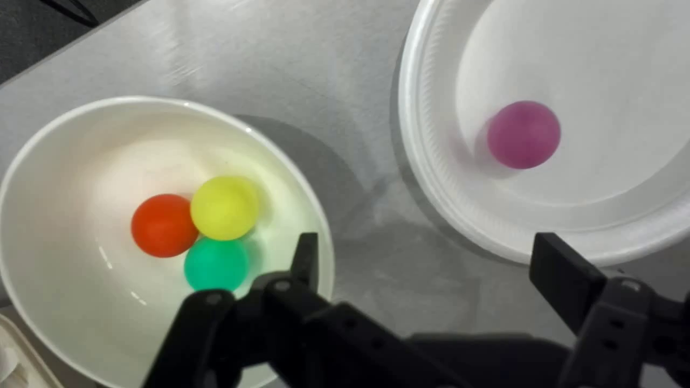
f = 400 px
> Keeping the orange ball at 165,226 where it is, which way must the purple ball at 524,135 be moved to reach it, right or left?
left
> Pretend the robot grabs the purple ball at 524,135 and brings it to the yellow ball at 226,208. Does the gripper carry it left or right in the frame?
left
> The plate at 609,81 doesn't move. Which way, right or left, does the bowl at 60,226 need to travel in the image to reach it?
right
> In this photo, with respect to the plate at 609,81, does the green ball at 216,264 appear left or right?
left
> In the image, to move the bowl at 60,226 to the plate at 609,81, is the direction down or up?
up
> Is the yellow ball at 226,208 over 0.08 m wide? Return a boolean.
false
